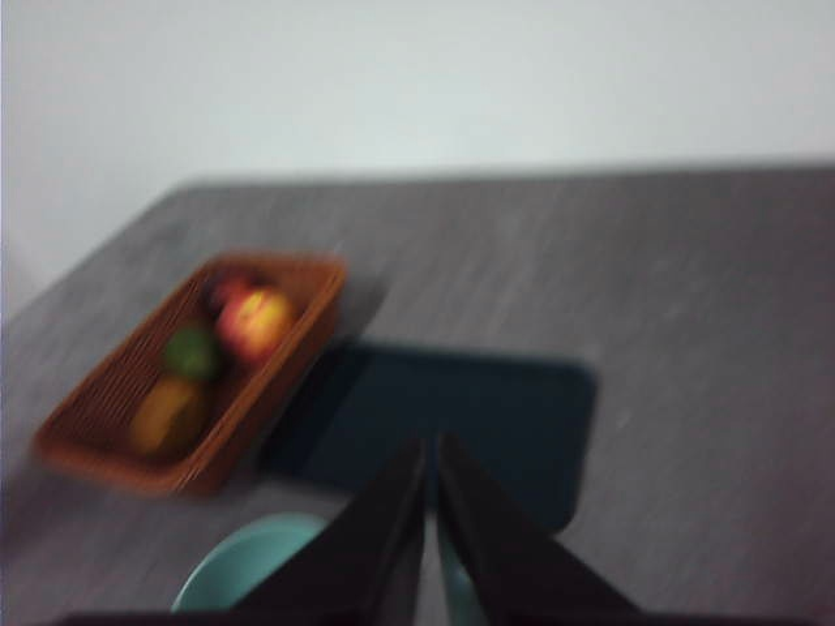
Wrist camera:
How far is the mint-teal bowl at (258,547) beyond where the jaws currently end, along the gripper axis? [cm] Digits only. 21.1
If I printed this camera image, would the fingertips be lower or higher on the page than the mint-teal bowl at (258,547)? higher
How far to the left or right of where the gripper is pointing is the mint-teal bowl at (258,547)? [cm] left by 11.4
